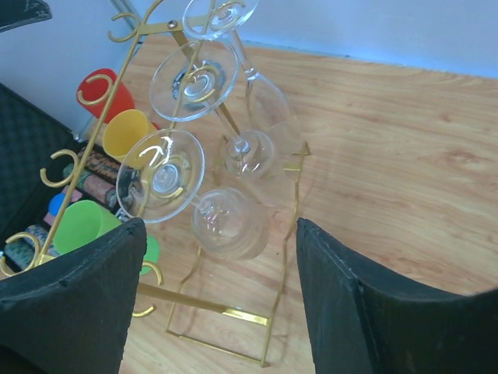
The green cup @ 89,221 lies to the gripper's left.
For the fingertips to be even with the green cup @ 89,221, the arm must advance 7.9 in.
